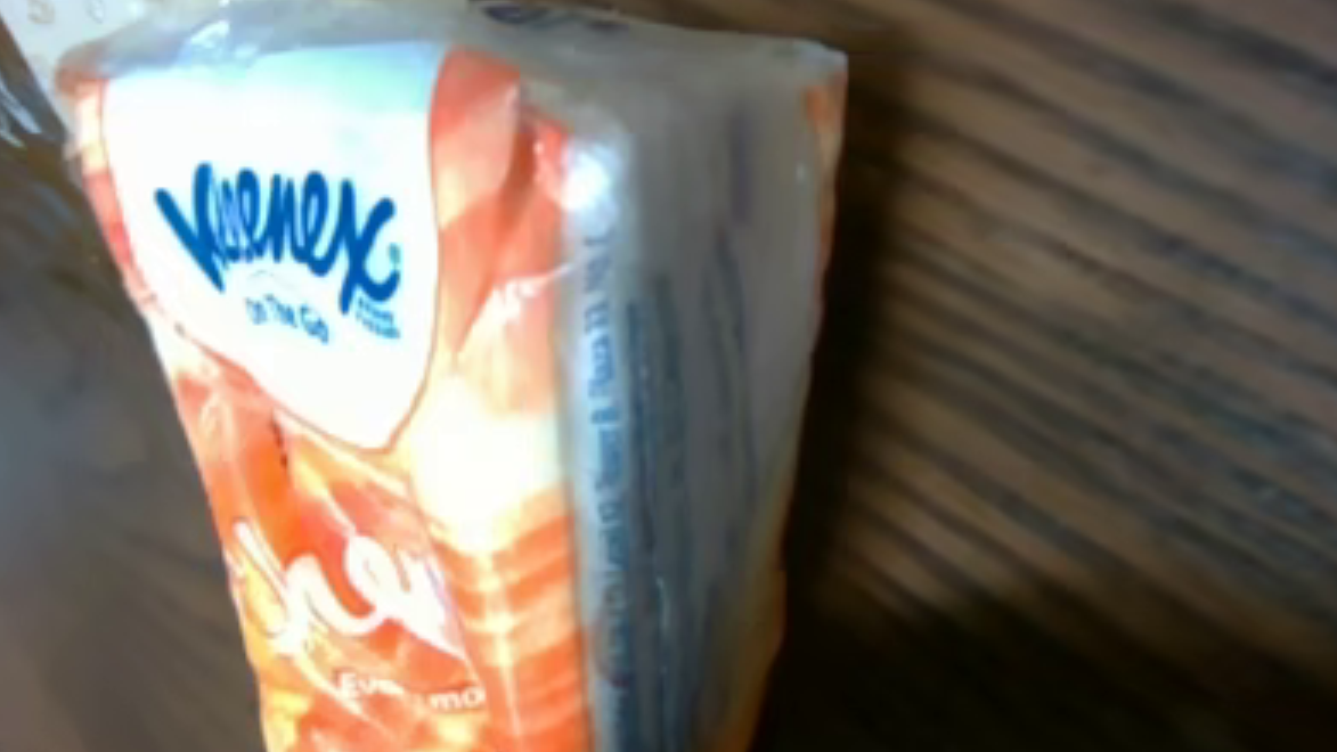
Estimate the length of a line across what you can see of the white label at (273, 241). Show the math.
True size ≈ 2.4 cm
Opposite edges: (273, 56), (273, 401)
Size in the image = 401 - 56 = 345 px
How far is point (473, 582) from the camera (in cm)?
6.8
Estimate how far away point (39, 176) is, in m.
0.182
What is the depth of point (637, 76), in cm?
6.2
